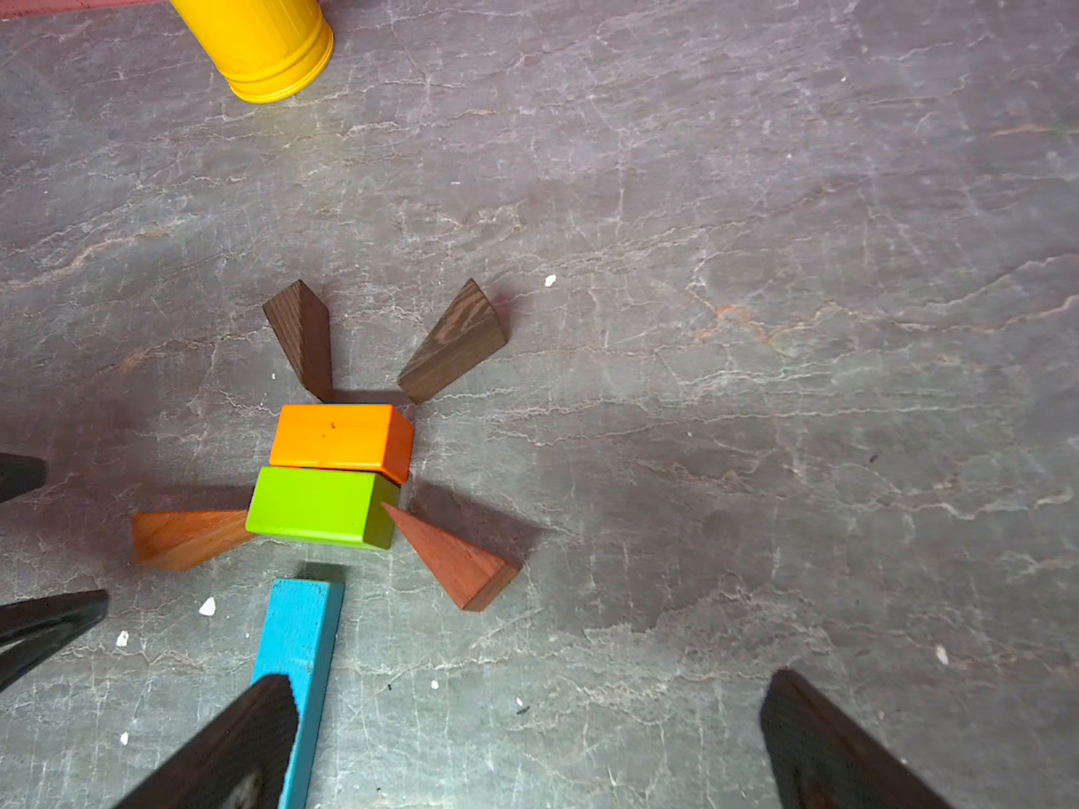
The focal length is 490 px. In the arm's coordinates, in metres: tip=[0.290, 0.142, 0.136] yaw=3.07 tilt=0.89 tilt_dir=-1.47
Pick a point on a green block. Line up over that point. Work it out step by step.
Green block: pixel (307, 504)
Going straight down, the gripper lands at: (584, 680)
Gap right in the picture ≈ -0.121 m
Gap up in the picture ≈ 0.068 m
Picture right, in the arm's axes = (cos(yaw), sin(yaw)) = (cos(3.07), sin(3.07)) = (-0.997, 0.072)
Picture up, in the arm's axes = (-sin(yaw), cos(yaw)) = (-0.072, -0.997)
Move = gap right * picture right + gap up * picture up = -0.121 * (-0.997, 0.072) + 0.068 * (-0.072, -0.997) = (0.116, -0.077) m
New position = tip + move = (0.290, 0.142) + (0.116, -0.077) = (0.406, 0.065) m
Length of the move = sqrt(0.116^2 + (-0.077)^2) = 0.139 m
Lined up before moving (within 0.02 m)? 0.139 >= 0.02, so no
